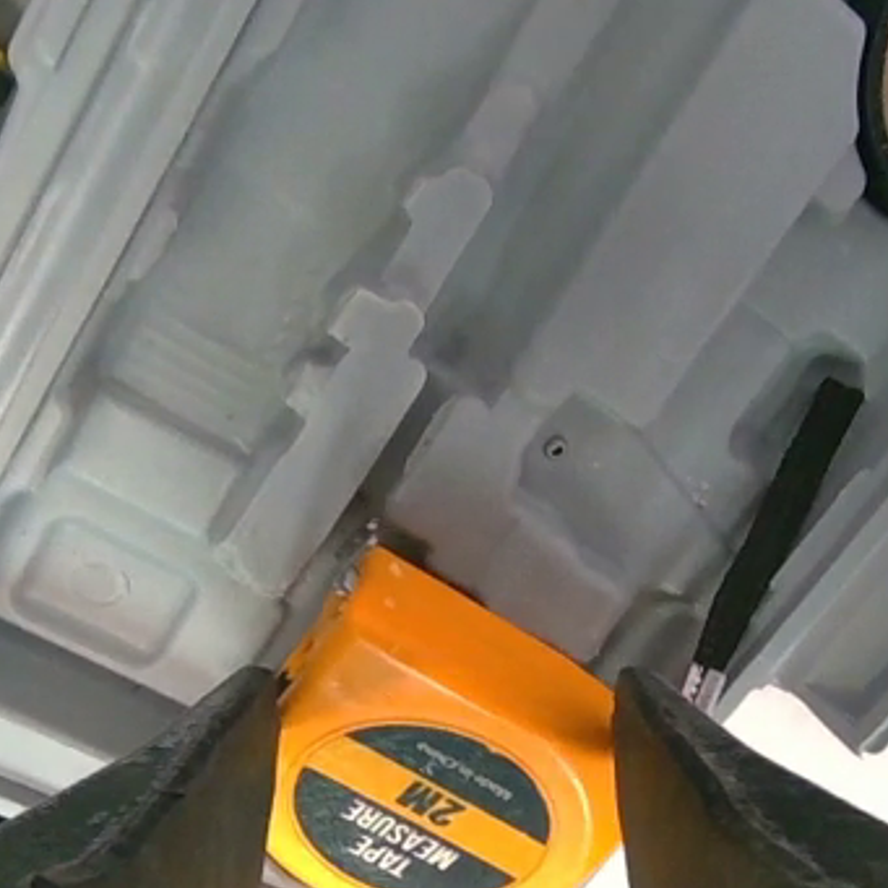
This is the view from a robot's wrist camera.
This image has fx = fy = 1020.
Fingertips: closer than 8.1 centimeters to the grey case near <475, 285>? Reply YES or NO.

YES

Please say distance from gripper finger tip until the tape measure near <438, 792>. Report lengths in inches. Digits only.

0.8

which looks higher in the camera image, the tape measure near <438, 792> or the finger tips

the finger tips

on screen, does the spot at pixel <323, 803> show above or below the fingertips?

below

